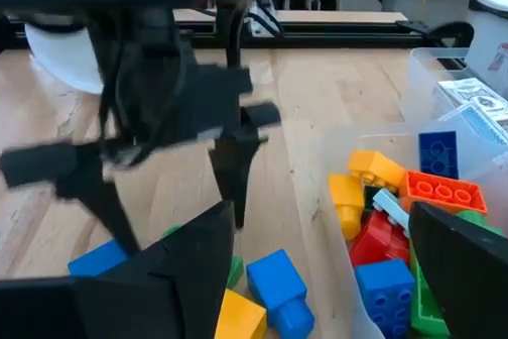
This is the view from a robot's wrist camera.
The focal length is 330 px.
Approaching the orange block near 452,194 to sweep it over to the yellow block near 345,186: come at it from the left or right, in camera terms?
right

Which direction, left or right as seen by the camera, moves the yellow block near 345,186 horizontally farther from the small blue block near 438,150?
left

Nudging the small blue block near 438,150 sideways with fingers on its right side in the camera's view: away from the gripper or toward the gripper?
toward the gripper

